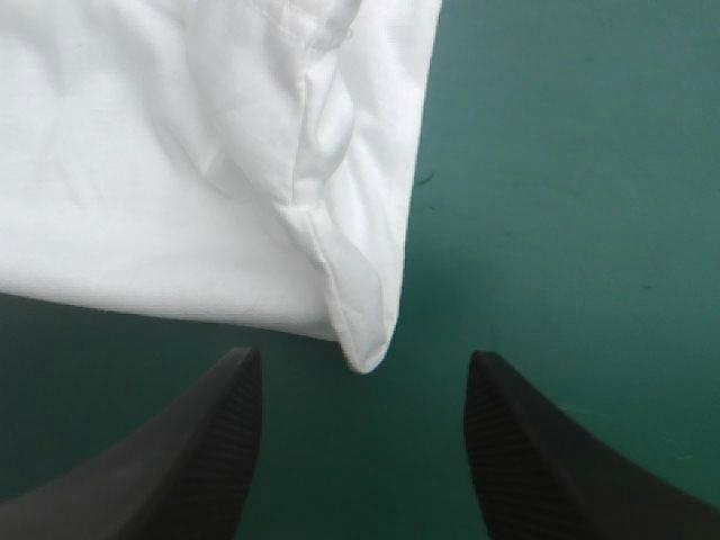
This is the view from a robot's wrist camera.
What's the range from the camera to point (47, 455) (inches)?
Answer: 8.0
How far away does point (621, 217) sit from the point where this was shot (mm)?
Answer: 198
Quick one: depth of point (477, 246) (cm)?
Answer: 19.8
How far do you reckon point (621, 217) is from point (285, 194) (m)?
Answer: 0.118
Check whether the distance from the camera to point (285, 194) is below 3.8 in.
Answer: Nope.
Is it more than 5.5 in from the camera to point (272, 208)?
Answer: Yep.
